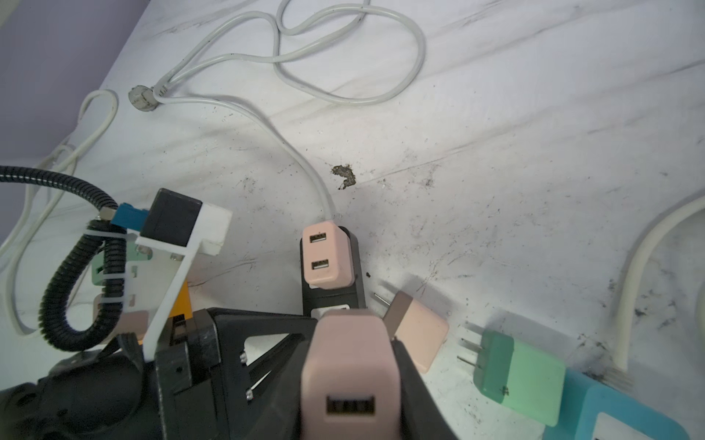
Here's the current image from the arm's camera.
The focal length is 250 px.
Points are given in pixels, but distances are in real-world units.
the spot at pixel (x=397, y=114)–the spot at pixel (x=108, y=315) distance - 283 millimeters.
larger camera distance the spot at pixel (x=634, y=244) or the spot at pixel (x=108, y=315) - The spot at pixel (x=634, y=244).
farther from lens, the spot at pixel (x=487, y=416) or the spot at pixel (x=622, y=73) - The spot at pixel (x=622, y=73).
the spot at pixel (x=270, y=135) depth - 318 millimeters.
